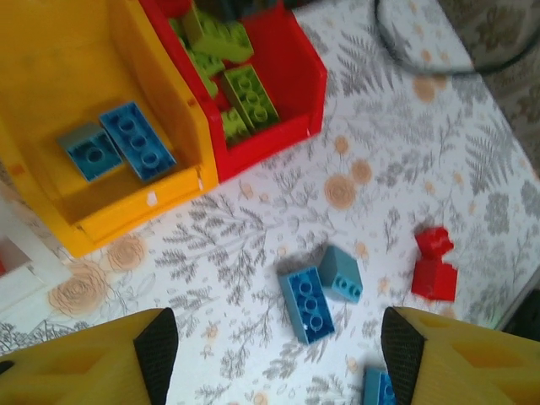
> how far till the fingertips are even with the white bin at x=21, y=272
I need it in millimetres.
Estimated 90mm.
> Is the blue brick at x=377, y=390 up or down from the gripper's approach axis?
You'd move down.
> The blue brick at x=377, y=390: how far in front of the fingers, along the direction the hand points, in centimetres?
Estimated 13.0cm.
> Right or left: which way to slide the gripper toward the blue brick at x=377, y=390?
My answer: right.
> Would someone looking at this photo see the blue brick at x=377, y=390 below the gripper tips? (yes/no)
Yes.
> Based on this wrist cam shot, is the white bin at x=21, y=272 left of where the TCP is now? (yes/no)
Yes
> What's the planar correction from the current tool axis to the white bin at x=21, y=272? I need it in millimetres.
Go 155mm to the left and 53mm down.
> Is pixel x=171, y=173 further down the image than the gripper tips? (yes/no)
No.
